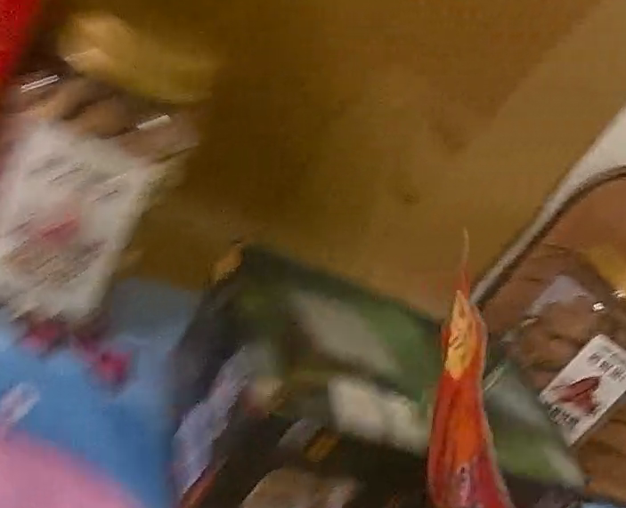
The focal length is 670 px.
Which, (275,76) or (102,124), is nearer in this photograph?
(102,124)

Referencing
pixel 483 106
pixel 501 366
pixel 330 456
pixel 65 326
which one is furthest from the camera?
pixel 483 106

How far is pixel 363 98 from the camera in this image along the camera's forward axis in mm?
437

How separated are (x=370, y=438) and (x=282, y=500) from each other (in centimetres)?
4.8

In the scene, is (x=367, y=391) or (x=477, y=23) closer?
(x=367, y=391)

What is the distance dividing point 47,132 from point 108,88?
3.2cm

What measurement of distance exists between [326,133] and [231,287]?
7.01 inches

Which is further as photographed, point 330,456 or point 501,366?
point 501,366

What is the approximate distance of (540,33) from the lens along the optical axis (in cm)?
41.9

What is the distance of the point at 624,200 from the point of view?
1.614 feet

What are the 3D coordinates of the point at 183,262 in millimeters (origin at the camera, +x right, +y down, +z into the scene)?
(-90, 4, 454)

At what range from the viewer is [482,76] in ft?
1.43

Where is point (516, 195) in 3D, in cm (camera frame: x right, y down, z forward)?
(15.5, -4.8, 49.6)

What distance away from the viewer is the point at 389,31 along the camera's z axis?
1.352 feet

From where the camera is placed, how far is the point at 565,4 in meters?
0.41

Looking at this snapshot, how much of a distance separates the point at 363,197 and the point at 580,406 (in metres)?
0.23

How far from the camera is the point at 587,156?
1.580 feet

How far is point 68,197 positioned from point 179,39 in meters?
0.09

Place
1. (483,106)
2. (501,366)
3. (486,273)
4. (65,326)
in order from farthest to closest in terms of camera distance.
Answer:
(486,273) → (483,106) → (501,366) → (65,326)

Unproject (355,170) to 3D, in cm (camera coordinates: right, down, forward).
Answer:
(2.9, -5.9, 46.7)

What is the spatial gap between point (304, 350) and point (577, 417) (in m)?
0.29

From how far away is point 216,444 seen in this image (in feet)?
0.84

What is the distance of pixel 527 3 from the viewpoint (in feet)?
1.33
